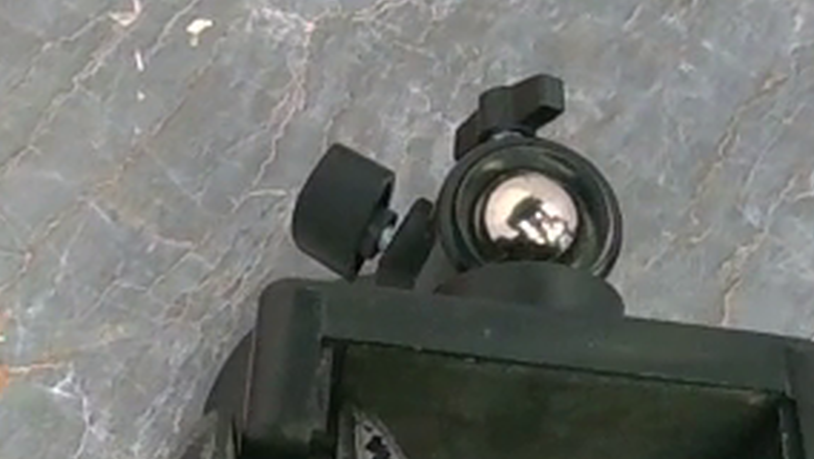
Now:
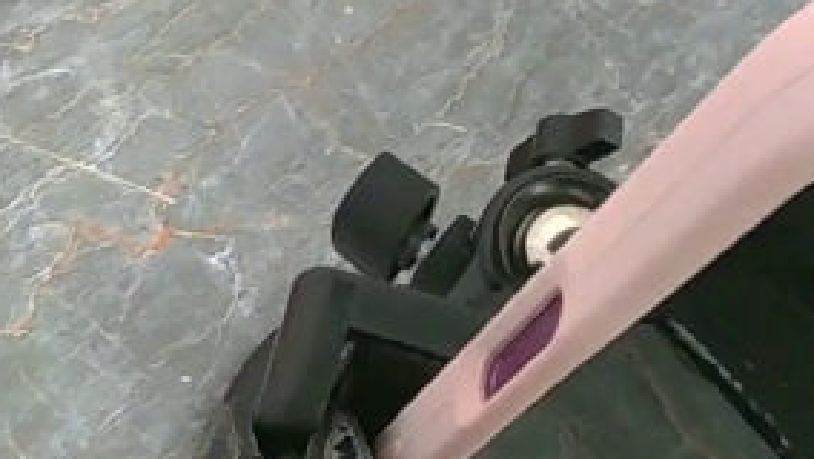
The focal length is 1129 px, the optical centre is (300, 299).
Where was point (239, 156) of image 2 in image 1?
[60, 274]
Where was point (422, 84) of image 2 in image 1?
[232, 155]
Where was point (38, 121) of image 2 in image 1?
out of view
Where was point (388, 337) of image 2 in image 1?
moved
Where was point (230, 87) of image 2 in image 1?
[37, 204]
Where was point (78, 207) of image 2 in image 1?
out of view
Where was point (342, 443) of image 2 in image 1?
on the gripper
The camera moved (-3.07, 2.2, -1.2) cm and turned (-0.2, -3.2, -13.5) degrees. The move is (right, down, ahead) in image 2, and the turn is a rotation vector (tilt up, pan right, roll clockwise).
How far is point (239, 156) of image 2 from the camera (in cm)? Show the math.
Same point in image 1: (60, 274)
Lens distortion: small
Corrected for the turn = (60, 274) rotated by (0.2, 3.2, 13.5) degrees = (137, 223)
Shift in x = 137 - 239 = -102 px
Pixels from centre = 137 - 300 = -163 px
Depth = (focal length · move right - pixels from centre · move ahead) / shift = (1129 · (-3.07) - (-163) · (-1.2)) / (-102) = (-3466.03 - 195.6) / (-102) = -3661.63 / (-102) = 35.9 cm
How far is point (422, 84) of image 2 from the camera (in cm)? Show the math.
Same point in image 1: (232, 155)
Lens distortion: small
Corrected for the turn = (232, 155) rotated by (0.2, 3.2, 13.5) degrees = (330, 147)
Shift in x = 330 - 422 = -92 px
Pixels from centre = 330 - 300 = 30 px
Depth = (focal length · move right - pixels from centre · move ahead) / shift = (1129 · (-3.07) - 30 · (-1.2)) / (-92) = (-3466.03 - (-36)) / (-92) = -3430.03 / (-92) = 37.3 cm
